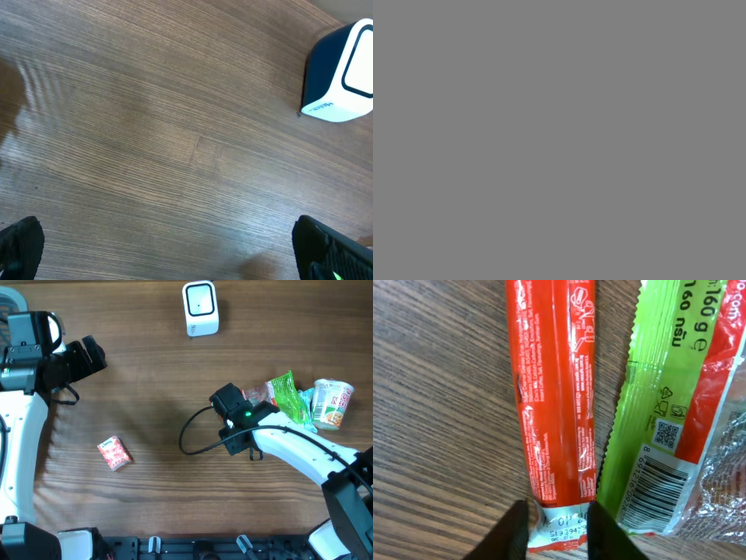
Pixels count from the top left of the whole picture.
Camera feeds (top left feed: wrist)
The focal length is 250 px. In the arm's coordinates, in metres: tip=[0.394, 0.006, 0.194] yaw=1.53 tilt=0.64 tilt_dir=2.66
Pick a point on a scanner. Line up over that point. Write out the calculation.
Scanner: pixel (348, 71)
Going straight down, the gripper lands at: (114, 189)
Gap right in the picture ≈ 0.292 m
Gap up in the picture ≈ 0.153 m
Picture right, in the arm's axes = (cos(yaw), sin(yaw)) = (cos(1.53), sin(1.53)) = (0.041, 0.999)
Picture up, in the arm's axes = (-sin(yaw), cos(yaw)) = (-0.999, 0.041)
Move = gap right * picture right + gap up * picture up = 0.292 * (0.041, 0.999) + 0.153 * (-0.999, 0.041) = (-0.141, 0.298) m
Goal = tip + move = (0.394, 0.006) + (-0.141, 0.298) = (0.253, 0.304) m
Distance to move = sqrt((-0.141)^2 + 0.298^2) = 0.330 m
Lined up before moving (within 0.02 m)? 0.330 >= 0.02, so no
